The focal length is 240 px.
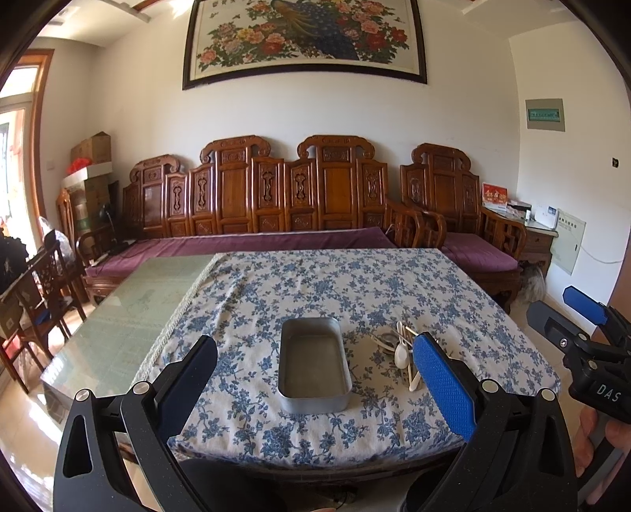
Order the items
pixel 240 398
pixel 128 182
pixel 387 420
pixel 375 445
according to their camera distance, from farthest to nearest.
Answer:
pixel 128 182
pixel 240 398
pixel 387 420
pixel 375 445

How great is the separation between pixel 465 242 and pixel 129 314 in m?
1.759

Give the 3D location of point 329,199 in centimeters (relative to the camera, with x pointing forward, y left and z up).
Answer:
(157.2, -9.7, 45.8)

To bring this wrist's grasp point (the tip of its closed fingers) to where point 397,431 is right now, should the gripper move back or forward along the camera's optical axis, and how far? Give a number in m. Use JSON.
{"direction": "forward", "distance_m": 0.187}

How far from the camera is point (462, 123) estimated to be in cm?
139.4

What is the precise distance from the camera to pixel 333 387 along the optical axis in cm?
41.5

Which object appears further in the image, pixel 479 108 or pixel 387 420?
pixel 479 108

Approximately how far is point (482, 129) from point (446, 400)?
7.299ft

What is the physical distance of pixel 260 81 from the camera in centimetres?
129.5

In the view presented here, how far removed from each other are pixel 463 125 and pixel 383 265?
1.539 metres

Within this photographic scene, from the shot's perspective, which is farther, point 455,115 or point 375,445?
point 455,115

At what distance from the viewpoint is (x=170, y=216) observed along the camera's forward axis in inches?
61.87

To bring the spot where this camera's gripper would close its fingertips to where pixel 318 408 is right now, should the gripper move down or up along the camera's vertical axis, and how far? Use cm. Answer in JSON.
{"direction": "down", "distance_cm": 19.7}

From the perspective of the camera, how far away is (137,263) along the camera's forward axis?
116.9 cm

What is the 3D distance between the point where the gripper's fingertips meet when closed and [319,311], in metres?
0.509

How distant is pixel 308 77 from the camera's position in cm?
129.5

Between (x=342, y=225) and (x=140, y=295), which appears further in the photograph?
(x=342, y=225)

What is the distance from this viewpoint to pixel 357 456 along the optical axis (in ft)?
0.949

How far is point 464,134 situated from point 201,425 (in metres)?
2.212

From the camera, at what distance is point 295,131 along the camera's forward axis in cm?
147.0

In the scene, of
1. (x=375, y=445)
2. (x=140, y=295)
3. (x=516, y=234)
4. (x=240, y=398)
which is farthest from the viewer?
(x=516, y=234)

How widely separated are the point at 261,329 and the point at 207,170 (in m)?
1.415

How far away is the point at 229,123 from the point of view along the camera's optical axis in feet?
4.660

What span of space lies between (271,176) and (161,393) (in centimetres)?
162.6

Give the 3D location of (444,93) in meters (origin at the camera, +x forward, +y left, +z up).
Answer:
(1.300, -0.990, 1.344)

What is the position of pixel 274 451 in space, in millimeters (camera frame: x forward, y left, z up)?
(294, 63, -285)

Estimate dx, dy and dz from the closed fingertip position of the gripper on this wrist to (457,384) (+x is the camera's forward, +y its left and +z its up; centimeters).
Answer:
(-5.9, -5.4, -0.9)
